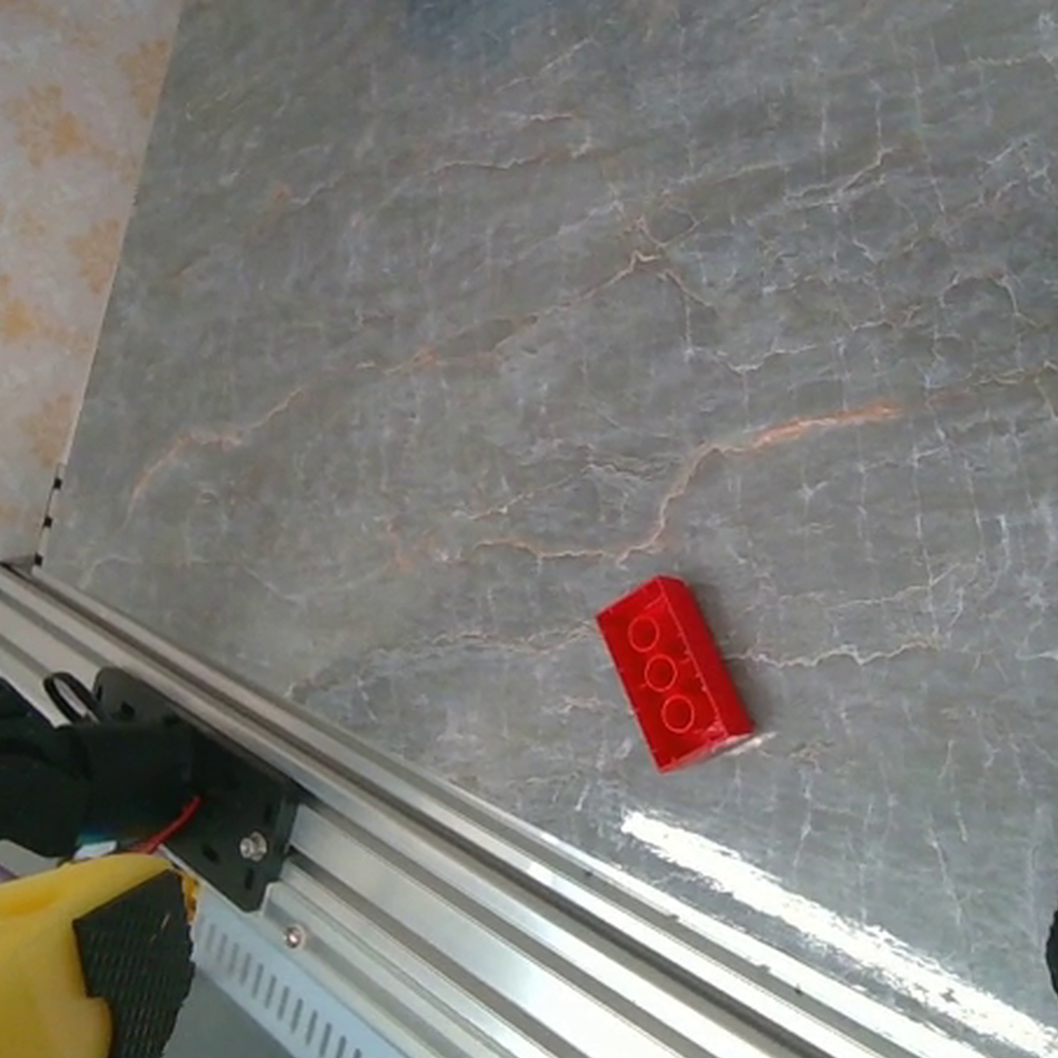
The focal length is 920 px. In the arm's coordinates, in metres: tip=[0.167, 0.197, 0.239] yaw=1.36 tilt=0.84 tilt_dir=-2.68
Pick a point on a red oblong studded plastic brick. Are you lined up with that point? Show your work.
Red oblong studded plastic brick: at (680, 690)
Where the gripper would land if lowered vertically: (1039, 775)
Error right in the image ~ -0.112 m
Error up in the image ~ 0.027 m
Image right, in the arm's axes = (cos(yaw), sin(yaw)) = (cos(1.36), sin(1.36)) = (0.209, 0.978)
Image up, in the arm's axes = (-sin(yaw), cos(yaw)) = (-0.978, 0.209)
Move = error right * image right + error up * image up = -0.112 * (0.209, 0.978) + 0.027 * (-0.978, 0.209) = (-0.050, -0.104) m
Target = tip + move = (0.167, 0.197) + (-0.050, -0.104) = (0.117, 0.093) m
Length of the move = sqrt((-0.050)**2 + (-0.104)**2) = 0.115 m
Lined up (within 0.02 m)? 0.115 >= 0.02, so no
